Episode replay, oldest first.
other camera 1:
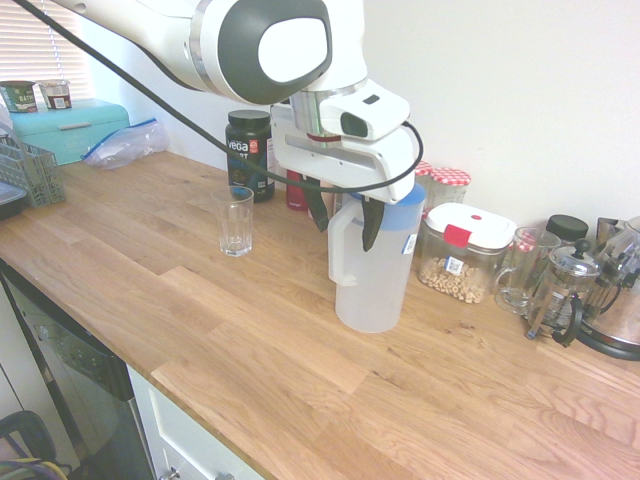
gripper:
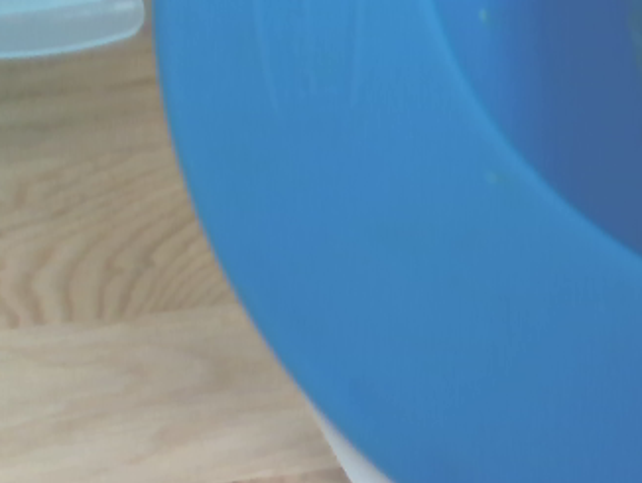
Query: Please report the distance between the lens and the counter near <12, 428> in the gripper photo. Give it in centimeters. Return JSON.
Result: {"answer_cm": 35}
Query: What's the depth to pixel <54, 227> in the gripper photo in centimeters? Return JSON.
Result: {"answer_cm": 36}
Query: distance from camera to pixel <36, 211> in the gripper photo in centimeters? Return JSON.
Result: {"answer_cm": 36}
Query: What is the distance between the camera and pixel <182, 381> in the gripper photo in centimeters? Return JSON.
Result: {"answer_cm": 35}
